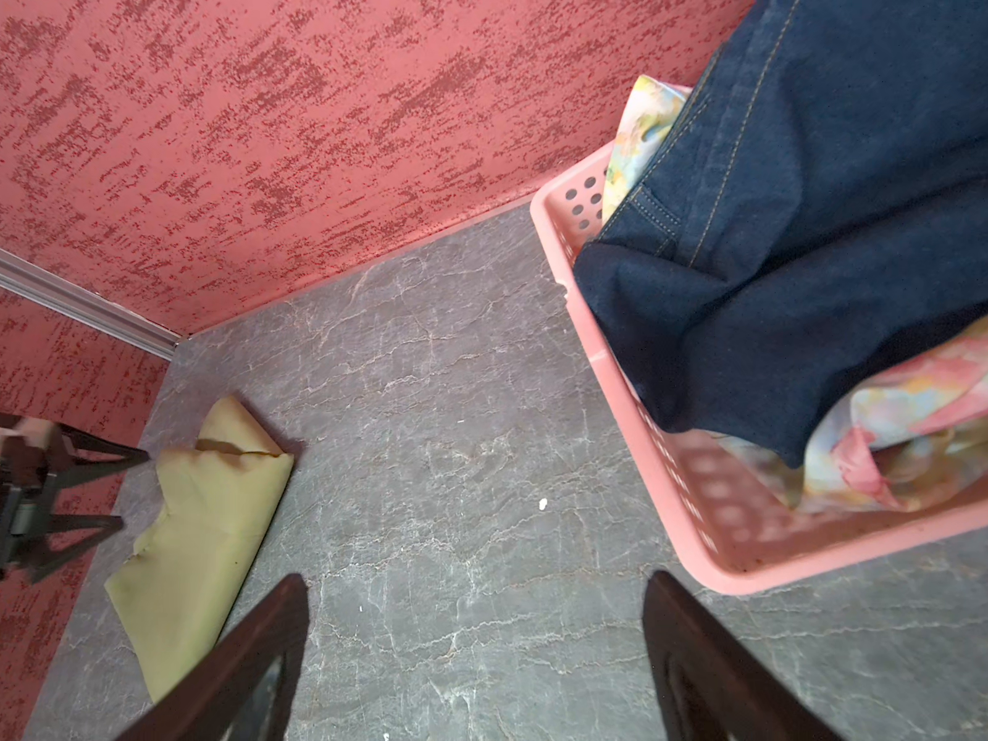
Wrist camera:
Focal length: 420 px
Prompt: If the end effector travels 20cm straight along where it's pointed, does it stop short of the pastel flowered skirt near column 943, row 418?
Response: No

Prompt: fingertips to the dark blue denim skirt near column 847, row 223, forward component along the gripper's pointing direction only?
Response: 16.3cm

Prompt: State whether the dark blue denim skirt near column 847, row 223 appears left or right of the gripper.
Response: Right

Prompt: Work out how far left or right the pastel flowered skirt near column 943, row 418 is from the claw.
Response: 18.8cm right

